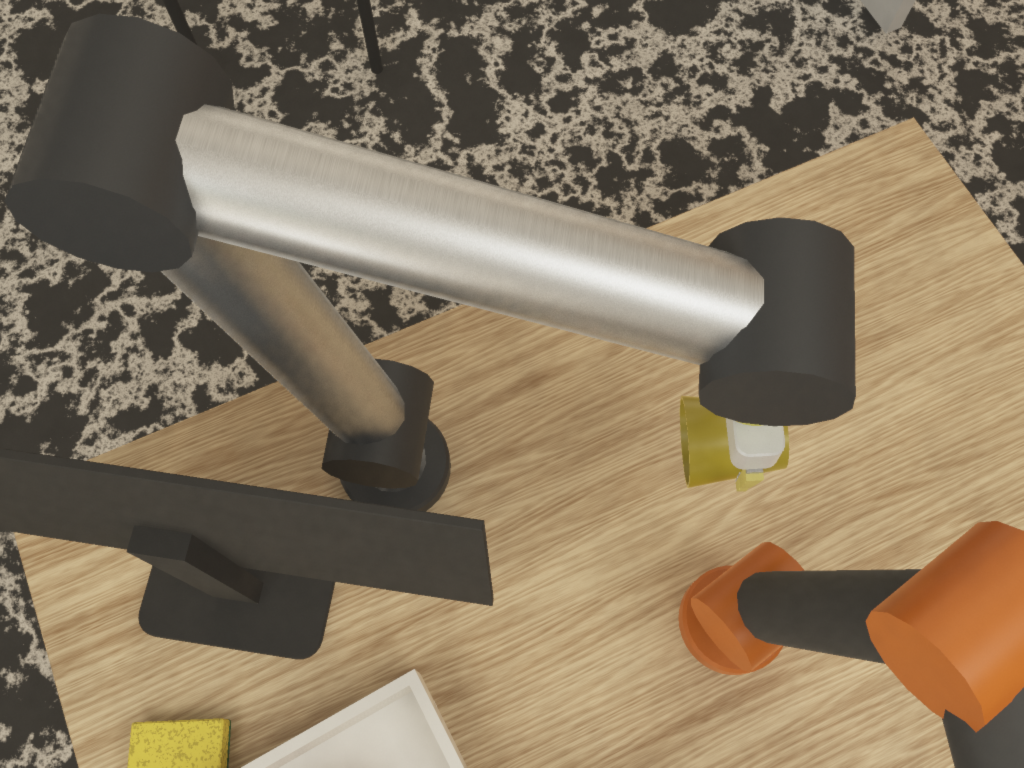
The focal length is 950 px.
Between the spot at (976, 595) and the monitor at pixel (243, 534), the one that lies farther from the camera is the monitor at pixel (243, 534).
The spot at (51, 102) sits 53.4 cm from the camera.
The spot at (736, 345) appears at a camera distance of 62.0 cm.
